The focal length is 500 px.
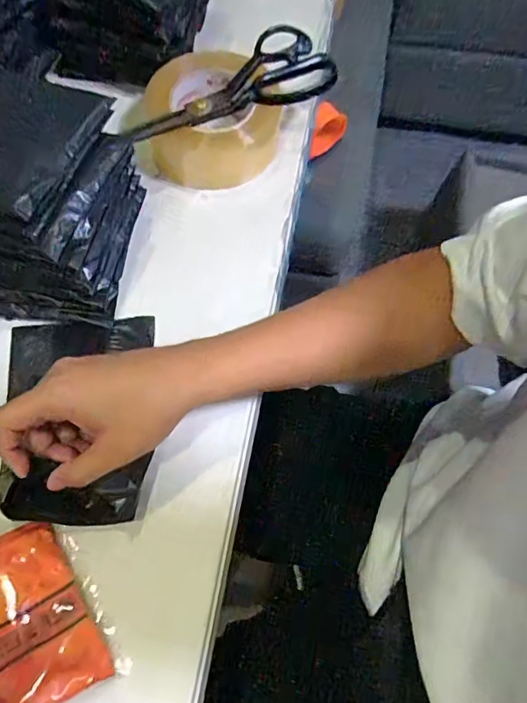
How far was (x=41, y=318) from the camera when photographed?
439mm

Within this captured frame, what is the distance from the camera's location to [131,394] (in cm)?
32.6

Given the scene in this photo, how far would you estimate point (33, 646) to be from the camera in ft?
1.03

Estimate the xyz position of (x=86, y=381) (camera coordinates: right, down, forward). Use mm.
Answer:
(-122, 23, 320)

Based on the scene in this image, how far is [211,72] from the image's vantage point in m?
0.51

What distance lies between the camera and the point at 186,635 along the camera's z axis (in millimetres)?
358

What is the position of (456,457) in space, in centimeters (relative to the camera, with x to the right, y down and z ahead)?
(15.6, 9.5, 44.2)

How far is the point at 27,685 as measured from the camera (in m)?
0.30

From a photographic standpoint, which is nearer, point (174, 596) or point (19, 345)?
point (174, 596)

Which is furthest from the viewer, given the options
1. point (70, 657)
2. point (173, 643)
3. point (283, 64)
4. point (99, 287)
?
point (283, 64)

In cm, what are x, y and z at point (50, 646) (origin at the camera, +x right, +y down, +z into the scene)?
(-15.3, 21.1, 31.7)

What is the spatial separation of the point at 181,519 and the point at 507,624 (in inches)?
9.03

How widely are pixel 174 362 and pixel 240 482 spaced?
12.6 centimetres

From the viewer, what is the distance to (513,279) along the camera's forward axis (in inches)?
14.40

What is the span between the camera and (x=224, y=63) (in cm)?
51.7

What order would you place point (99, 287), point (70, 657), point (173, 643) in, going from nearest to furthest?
point (70, 657)
point (173, 643)
point (99, 287)

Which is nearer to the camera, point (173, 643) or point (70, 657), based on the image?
point (70, 657)

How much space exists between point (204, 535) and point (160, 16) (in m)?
0.48

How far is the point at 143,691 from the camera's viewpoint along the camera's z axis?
1.082 ft

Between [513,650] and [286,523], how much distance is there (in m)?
0.34

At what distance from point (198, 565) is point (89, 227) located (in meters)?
0.28

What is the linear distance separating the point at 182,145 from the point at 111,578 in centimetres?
39.2
